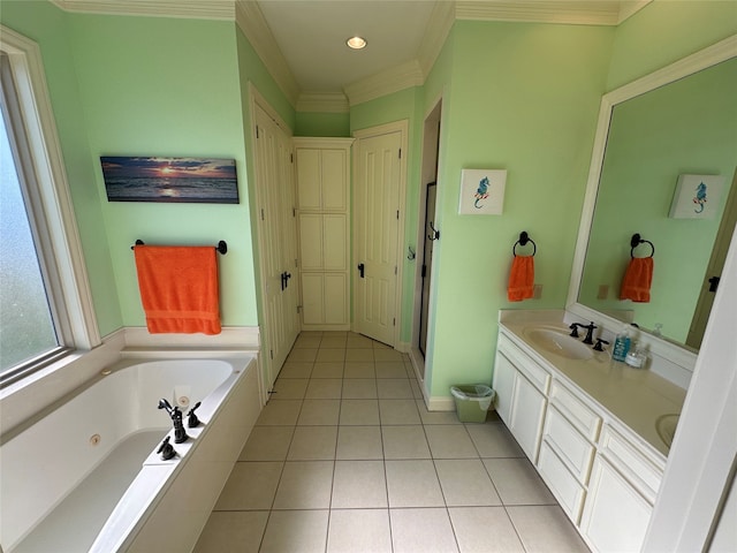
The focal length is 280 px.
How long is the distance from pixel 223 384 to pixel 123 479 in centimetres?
64

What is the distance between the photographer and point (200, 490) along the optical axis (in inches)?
54.4

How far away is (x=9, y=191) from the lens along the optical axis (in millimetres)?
1448

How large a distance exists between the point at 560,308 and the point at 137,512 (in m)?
2.54

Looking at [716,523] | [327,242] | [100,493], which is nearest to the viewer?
[716,523]

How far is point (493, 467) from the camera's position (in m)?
1.77

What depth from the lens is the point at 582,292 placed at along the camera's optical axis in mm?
1959

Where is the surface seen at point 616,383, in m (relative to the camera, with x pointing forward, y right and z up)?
(1.35, 1.17, -0.50)

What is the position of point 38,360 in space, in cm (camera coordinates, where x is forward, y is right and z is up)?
(155, -180, -45)

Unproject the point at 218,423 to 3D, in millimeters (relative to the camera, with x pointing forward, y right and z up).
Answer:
(1548, -817, -798)

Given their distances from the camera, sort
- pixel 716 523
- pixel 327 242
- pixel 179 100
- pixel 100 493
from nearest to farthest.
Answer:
pixel 716 523
pixel 100 493
pixel 179 100
pixel 327 242

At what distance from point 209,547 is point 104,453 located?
90 centimetres

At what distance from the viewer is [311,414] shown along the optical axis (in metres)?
2.20

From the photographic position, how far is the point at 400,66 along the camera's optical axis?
8.37 feet

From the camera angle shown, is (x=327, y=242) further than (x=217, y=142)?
Yes

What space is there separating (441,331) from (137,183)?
2.27 metres

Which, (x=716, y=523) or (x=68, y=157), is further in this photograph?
(x=68, y=157)

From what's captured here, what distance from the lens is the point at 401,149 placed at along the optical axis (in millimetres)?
2797

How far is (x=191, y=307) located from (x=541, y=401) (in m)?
2.28

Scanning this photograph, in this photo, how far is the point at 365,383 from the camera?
8.54ft

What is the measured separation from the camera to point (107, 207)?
1.86 m

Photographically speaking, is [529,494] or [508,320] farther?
[508,320]

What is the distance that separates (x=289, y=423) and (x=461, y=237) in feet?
6.00
